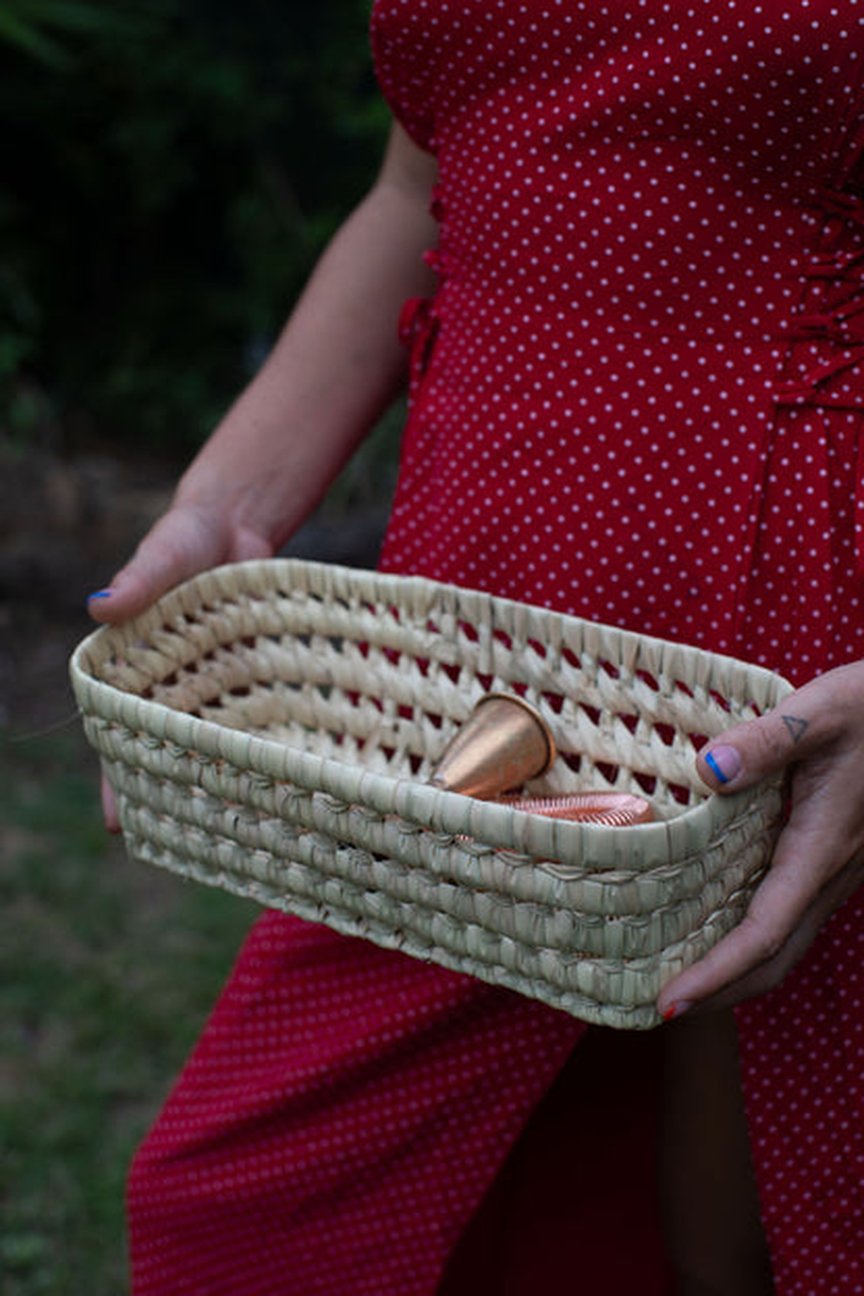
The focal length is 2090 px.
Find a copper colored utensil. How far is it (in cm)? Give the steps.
Position in the image: (495, 748)
Endpoints: (435, 786), (543, 719)
Size in pixels = sqrt((543 - 435)^2 + (786 - 719)^2) = 127 px
Real size: about 5.4 cm
Distance from the camera = focal length * real size / size in pixels = 2090 * 5.4 / 127 = 88.9 cm
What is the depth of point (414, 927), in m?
0.81
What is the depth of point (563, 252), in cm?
87.6
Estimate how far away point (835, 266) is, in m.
0.84
